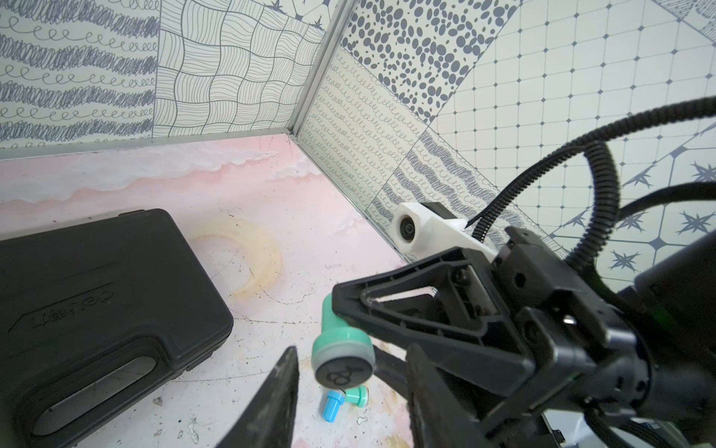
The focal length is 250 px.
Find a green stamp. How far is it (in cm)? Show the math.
Location: (343, 362)
Edges: (316, 338), (374, 352)
Size in the image = √((374 − 316)² + (352 − 338)²) = 60 px
Physical size ≈ 2.4 cm
Depth = focal length × physical size ÷ size in the image = 250 × 2.4 ÷ 60 = 10.0 cm
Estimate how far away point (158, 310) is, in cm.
26.4
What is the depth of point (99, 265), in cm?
26.1
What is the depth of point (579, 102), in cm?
46.5
